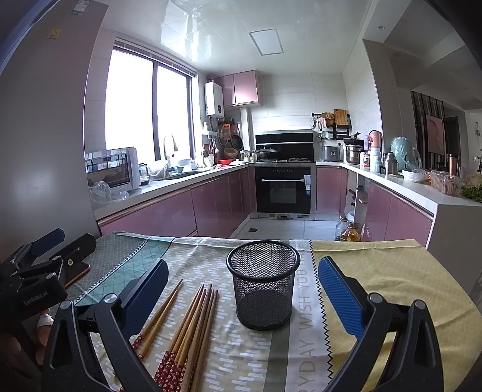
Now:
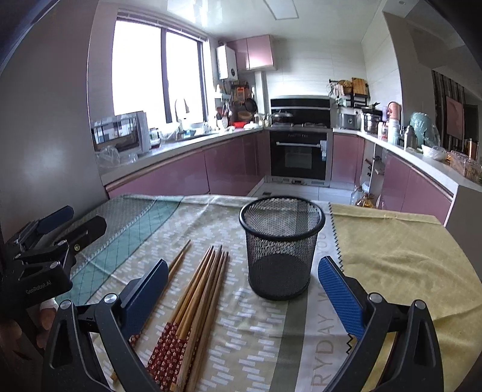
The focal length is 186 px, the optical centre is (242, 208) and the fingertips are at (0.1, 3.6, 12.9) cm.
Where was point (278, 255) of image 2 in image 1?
[262, 292]
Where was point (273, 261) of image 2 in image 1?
[258, 297]
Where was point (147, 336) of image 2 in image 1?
[148, 363]
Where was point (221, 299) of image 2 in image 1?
[213, 331]
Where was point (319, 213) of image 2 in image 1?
[295, 256]
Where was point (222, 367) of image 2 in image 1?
[217, 387]
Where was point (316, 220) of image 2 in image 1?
[293, 262]
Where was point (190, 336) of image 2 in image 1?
[188, 362]
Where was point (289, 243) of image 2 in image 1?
[270, 282]
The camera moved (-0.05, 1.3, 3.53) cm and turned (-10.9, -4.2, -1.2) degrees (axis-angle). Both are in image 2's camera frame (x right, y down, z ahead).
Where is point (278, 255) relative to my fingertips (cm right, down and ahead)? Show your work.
In image 1: (262, 292)
Lens distortion: small
Corrected for the turn = (262, 292) rotated by (10.9, 4.2, 1.2) degrees = (273, 253)
Disparity in x = 273 - 278 = -5 px, too small to triangulate
Depth by eye ≈ 16.5 cm
Right of the camera ≈ 3.3 cm
Down from the camera ≈ 4.3 cm
From the fingertips = (right, down, depth) - fingertips = (3.3, 4.3, 16.5) - (0.1, 3.6, 12.9) = (3.2, 0.7, 3.6) cm
Would the fingertips close on that exact spot? no
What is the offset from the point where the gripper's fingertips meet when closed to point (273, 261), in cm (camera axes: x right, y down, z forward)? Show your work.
In image 1: (258, 297)
Lens distortion: small
Corrected for the turn = (258, 297) rotated by (10.9, 4.2, 1.2) degrees = (269, 258)
Disparity in x = 269 - 273 = -4 px, too small to triangulate
Depth by eye ≈ 17.1 cm
Right of the camera ≈ 3.0 cm
Down from the camera ≈ 5.1 cm
From the fingertips = (right, down, depth) - fingertips = (3.0, 5.1, 17.1) - (0.1, 3.6, 12.9) = (2.9, 1.5, 4.2) cm
Would the fingertips close on that exact spot? no
